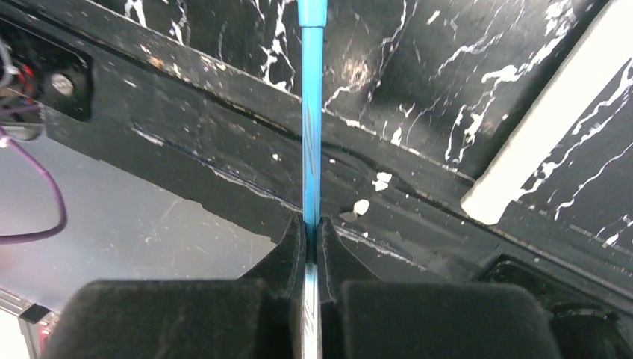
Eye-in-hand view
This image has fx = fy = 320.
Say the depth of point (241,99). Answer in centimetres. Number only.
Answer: 27.9
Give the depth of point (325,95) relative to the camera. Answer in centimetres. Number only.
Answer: 25.3
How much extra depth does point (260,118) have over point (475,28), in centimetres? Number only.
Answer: 7.4
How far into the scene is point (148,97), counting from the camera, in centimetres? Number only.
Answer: 29.8
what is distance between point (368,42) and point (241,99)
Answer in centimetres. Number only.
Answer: 11.7
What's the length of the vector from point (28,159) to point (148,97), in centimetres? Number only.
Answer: 20.1
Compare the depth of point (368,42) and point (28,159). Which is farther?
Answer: point (28,159)
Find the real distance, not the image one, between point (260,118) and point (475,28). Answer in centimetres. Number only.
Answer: 17.5
